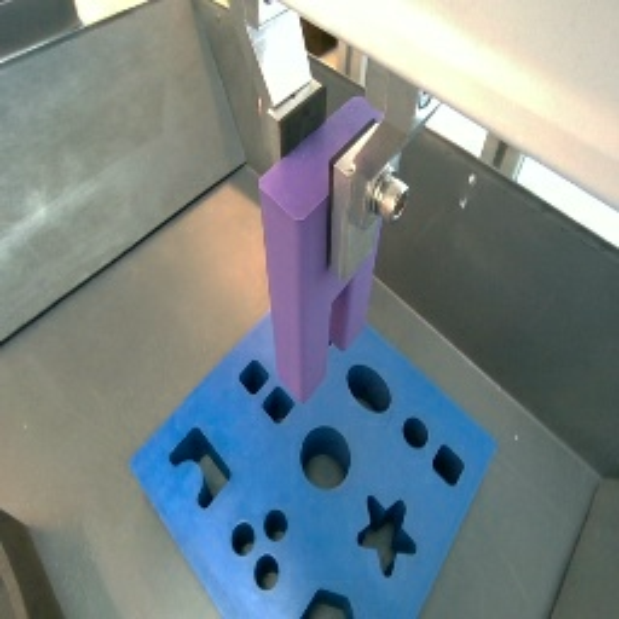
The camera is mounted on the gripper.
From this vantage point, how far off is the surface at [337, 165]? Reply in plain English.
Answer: Maybe 12 cm.
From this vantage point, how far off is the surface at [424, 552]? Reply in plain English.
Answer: Maybe 29 cm.
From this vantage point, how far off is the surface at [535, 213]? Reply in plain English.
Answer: Maybe 34 cm.
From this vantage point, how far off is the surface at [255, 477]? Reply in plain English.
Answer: Maybe 32 cm.
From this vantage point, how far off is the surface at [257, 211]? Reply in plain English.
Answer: Maybe 55 cm.
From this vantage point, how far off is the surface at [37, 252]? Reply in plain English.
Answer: Maybe 45 cm.
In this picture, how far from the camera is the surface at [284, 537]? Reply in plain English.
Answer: 30 cm or so.
